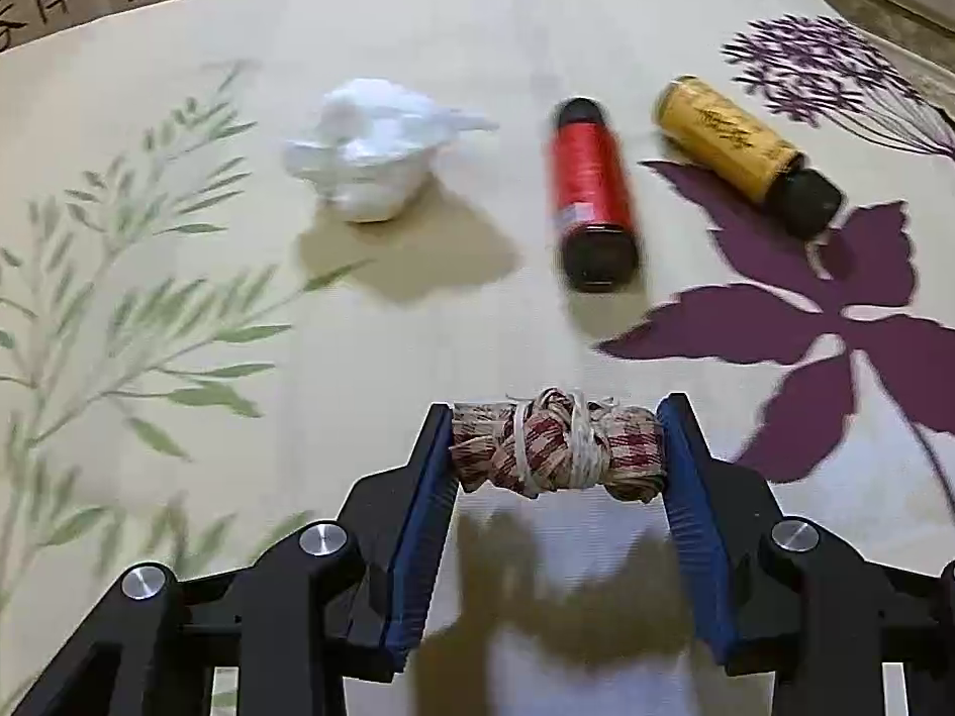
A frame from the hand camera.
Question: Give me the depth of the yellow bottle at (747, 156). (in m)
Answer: I'd say 0.190 m.

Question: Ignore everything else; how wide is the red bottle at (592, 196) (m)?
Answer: Approximately 0.022 m.

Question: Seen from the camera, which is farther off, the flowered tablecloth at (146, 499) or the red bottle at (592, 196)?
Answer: The red bottle, I'd say.

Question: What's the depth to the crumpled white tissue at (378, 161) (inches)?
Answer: That's 6.4 in.

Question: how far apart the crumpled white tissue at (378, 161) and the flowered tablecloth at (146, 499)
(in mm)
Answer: 109 mm

